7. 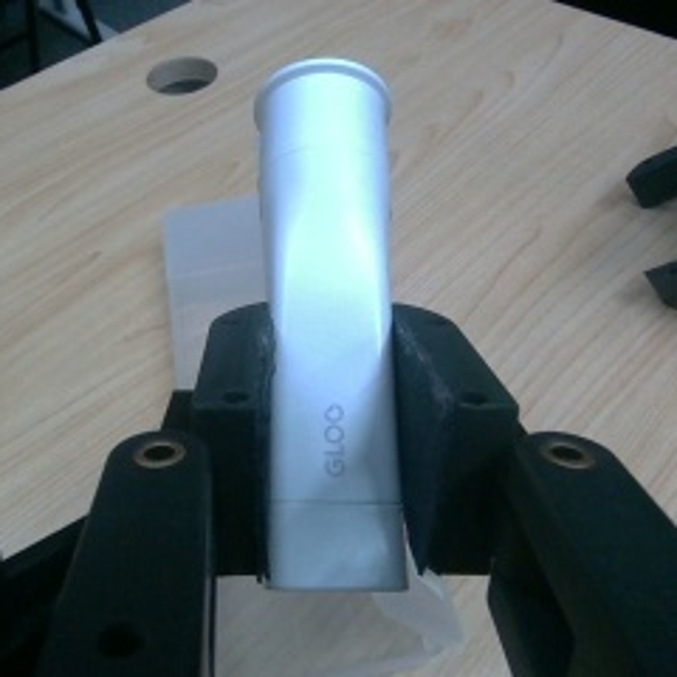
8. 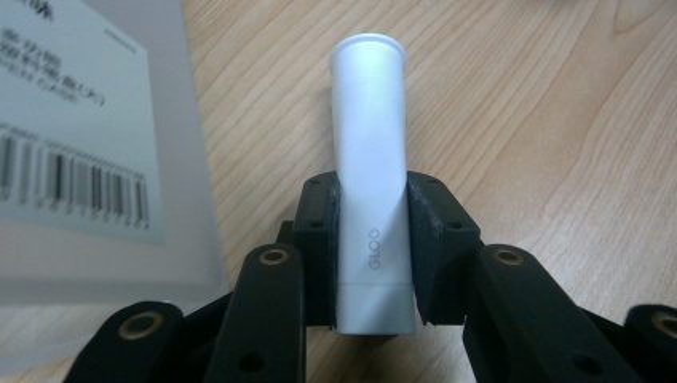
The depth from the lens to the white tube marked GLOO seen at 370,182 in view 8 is 89 mm.
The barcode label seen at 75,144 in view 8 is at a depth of 59 mm.
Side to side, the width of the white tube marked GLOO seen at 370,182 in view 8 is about 17 mm.
